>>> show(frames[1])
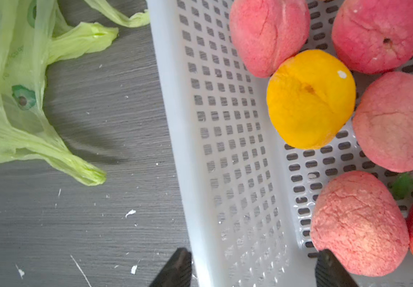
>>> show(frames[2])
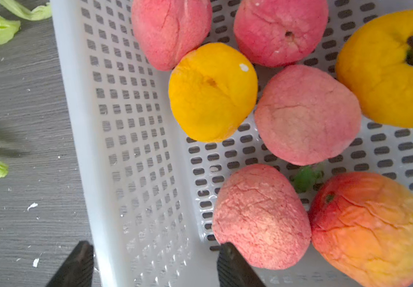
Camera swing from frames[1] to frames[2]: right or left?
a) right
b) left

a

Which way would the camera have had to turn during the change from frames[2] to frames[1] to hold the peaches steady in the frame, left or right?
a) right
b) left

a

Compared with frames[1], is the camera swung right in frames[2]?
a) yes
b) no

a

